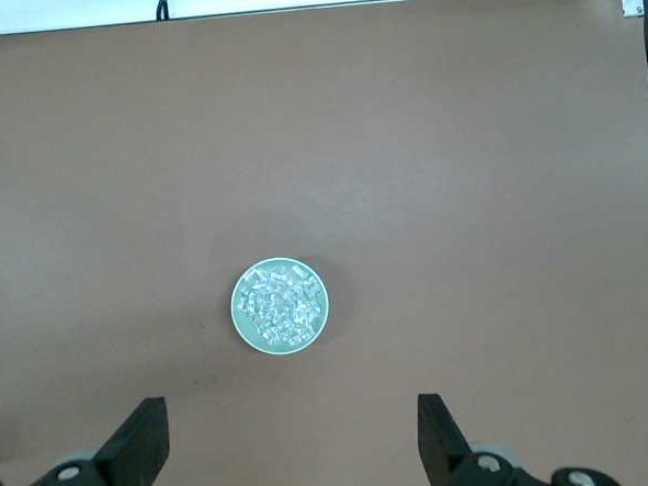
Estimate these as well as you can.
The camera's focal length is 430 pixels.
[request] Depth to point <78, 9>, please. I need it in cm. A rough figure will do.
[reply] I'd say 61 centimetres.
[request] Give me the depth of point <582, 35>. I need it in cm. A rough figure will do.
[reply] 68 centimetres or so.
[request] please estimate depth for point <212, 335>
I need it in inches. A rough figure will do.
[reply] 25 inches from the camera.
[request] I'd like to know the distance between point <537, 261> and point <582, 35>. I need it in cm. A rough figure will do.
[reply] Around 37 centimetres.
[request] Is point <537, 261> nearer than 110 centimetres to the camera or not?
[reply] yep
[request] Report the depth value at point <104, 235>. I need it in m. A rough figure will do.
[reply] About 0.61 metres.
